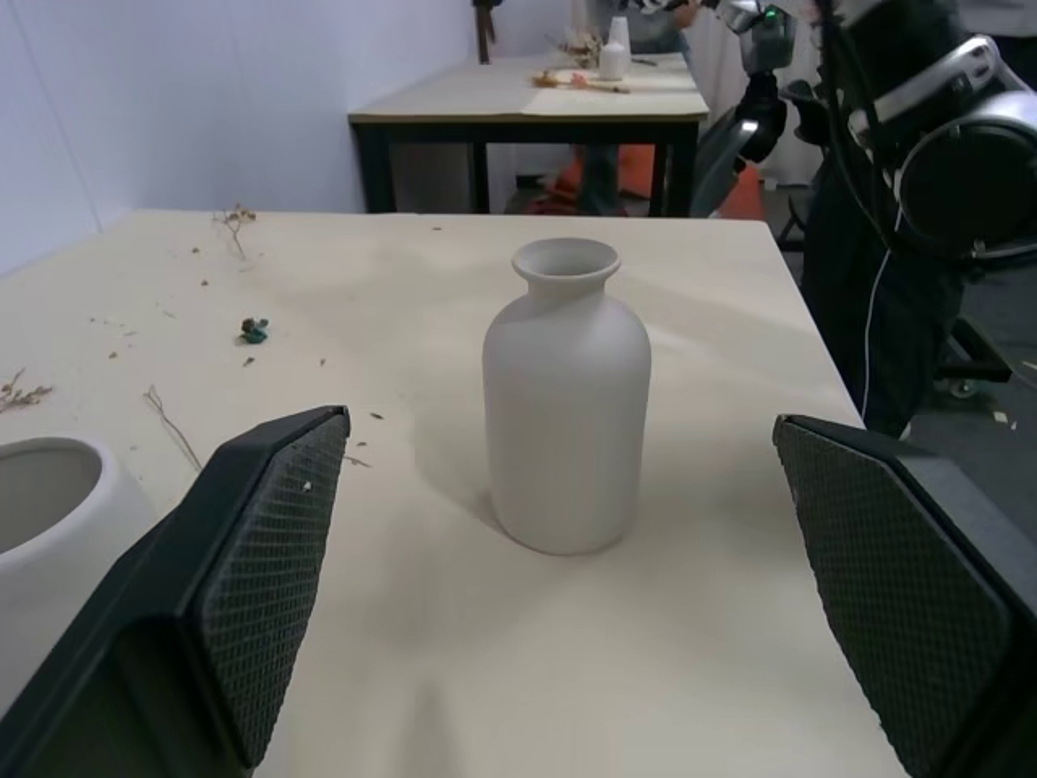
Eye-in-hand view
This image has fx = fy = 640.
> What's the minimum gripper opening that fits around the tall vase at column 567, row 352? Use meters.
It measures about 0.070 meters.
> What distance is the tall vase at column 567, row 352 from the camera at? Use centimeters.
25.3 centimeters from the camera.
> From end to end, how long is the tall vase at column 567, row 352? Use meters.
Maybe 0.141 meters.
